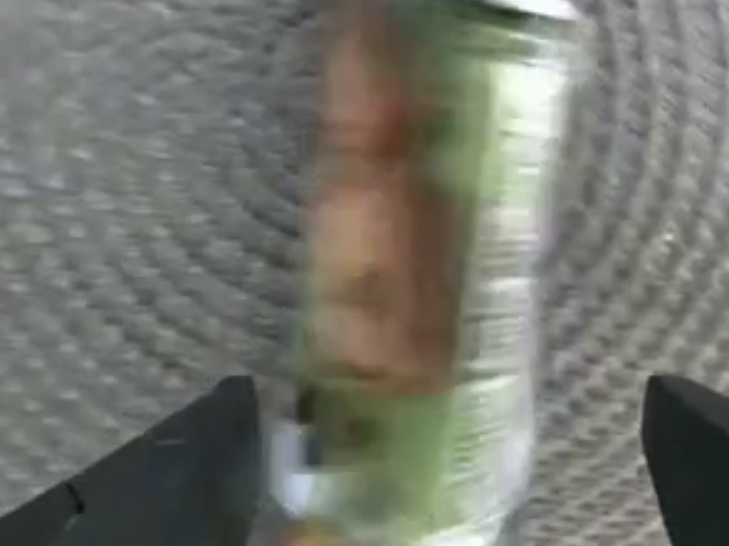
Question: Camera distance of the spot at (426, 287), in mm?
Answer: 106

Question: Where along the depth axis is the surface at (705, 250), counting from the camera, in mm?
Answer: 121

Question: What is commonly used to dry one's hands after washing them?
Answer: A towel.

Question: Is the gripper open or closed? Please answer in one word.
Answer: Open

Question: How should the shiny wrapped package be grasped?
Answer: Gently, across its narrower width.

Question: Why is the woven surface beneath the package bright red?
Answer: It is grey, not red.

